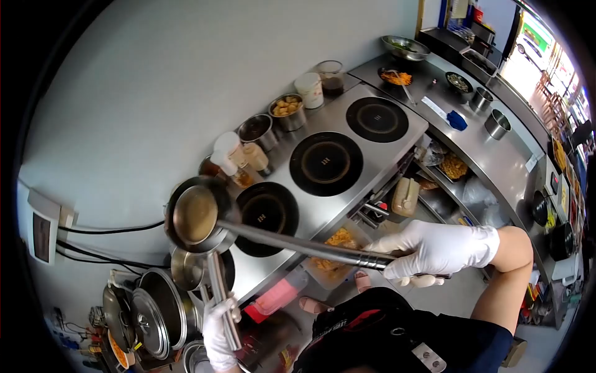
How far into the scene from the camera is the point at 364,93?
87.2 centimetres

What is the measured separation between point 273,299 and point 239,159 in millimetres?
664

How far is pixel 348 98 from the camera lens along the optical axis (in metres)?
0.86

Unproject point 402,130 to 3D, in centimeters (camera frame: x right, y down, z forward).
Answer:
(39.8, -28.3, 72.2)

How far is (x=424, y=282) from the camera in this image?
0.17m

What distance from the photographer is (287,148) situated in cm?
85.7

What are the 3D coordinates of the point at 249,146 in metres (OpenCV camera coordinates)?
(-0.201, -0.165, 0.598)

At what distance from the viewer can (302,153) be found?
76.4cm

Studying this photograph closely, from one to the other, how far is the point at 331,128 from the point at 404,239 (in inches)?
27.72

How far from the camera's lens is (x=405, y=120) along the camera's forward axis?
73.1 centimetres

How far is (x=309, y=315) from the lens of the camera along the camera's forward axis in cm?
121.2

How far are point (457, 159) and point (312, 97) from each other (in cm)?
81.5

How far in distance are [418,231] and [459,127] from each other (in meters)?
0.88

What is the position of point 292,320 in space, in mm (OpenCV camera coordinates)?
(-124, 879, 1139)

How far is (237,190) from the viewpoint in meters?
0.73

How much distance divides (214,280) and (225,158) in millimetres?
413

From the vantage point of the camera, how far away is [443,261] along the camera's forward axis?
145mm

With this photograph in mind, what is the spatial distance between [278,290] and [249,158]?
0.61 m
